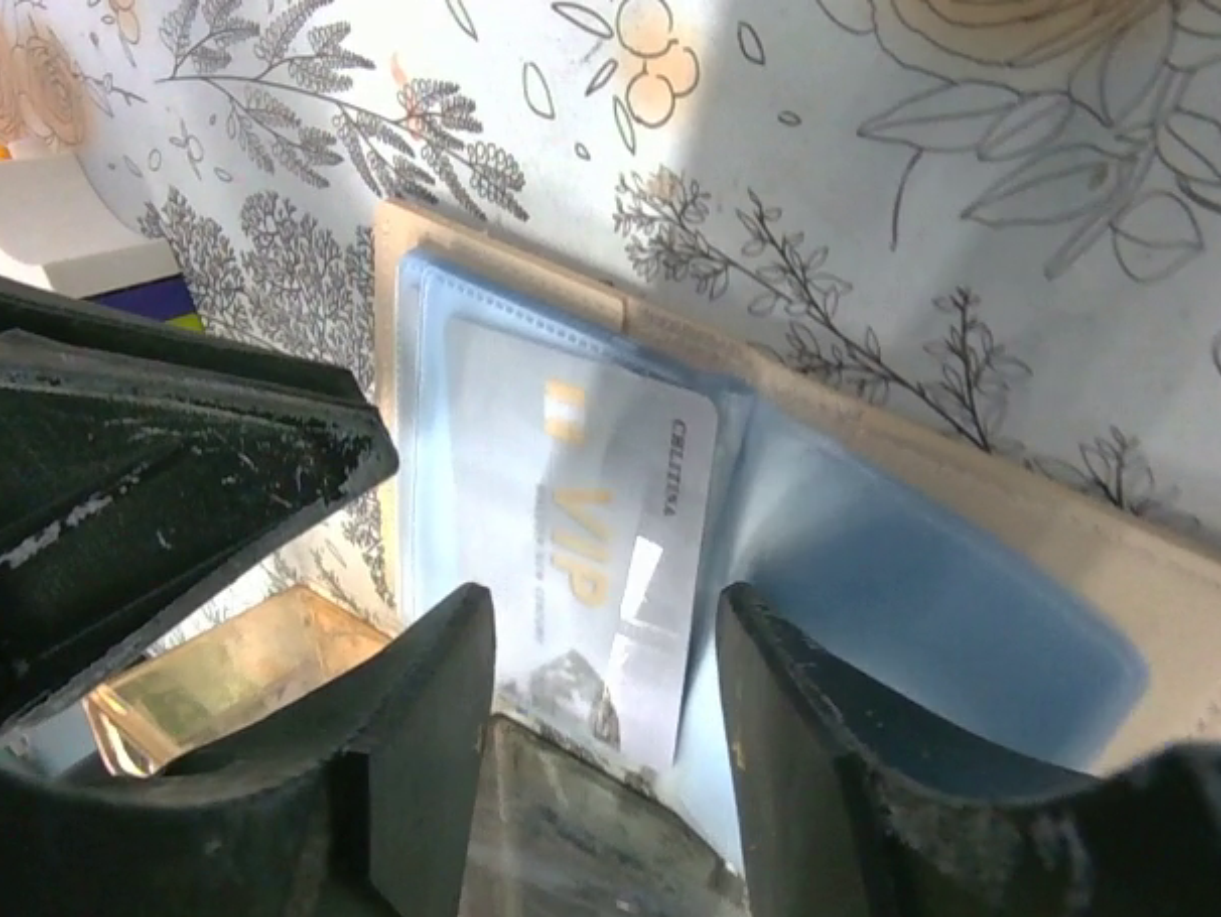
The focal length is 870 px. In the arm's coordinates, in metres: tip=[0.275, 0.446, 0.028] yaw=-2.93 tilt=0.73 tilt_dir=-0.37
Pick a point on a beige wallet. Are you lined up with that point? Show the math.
Beige wallet: pixel (1213, 623)
Spot straight below the gripper: (649, 564)
Error right in the picture: about 0.083 m
Error up in the picture: about 0.019 m, after correcting for the viewing angle (in raw pixels, the point is below the landing spot)
Picture right, in the arm's axes = (cos(yaw), sin(yaw)) = (cos(-2.93), sin(-2.93)) = (-0.978, -0.210)
Picture up, in the arm's axes = (-sin(yaw), cos(yaw)) = (0.210, -0.978)
Move = error right * picture right + error up * picture up = 0.083 * (-0.978, -0.210) + 0.019 * (0.210, -0.978) = (-0.077, -0.036) m
Goal = tip + move = (0.275, 0.446) + (-0.077, -0.036) = (0.198, 0.410) m
Length of the move = sqrt((-0.077)^2 + (-0.036)^2) = 0.085 m
Lined up (within 0.02 m)? 0.085 >= 0.02, so no
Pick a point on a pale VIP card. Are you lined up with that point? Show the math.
Pale VIP card: pixel (585, 438)
Spot straight below the gripper: (649, 564)
Error right in the picture: about -0.014 m
Error up in the picture: about 0.022 m
Picture right, in the arm's axes = (cos(yaw), sin(yaw)) = (cos(-2.93), sin(-2.93)) = (-0.978, -0.210)
Picture up, in the arm's axes = (-sin(yaw), cos(yaw)) = (0.210, -0.978)
Move = error right * picture right + error up * picture up = -0.014 * (-0.978, -0.210) + 0.022 * (0.210, -0.978) = (0.018, -0.019) m
Goal = tip + move = (0.275, 0.446) + (0.018, -0.019) = (0.293, 0.427) m
Length of the move = sqrt(0.018^2 + (-0.019)^2) = 0.026 m
Lined up (within 0.02 m)? 0.026 >= 0.02, so no
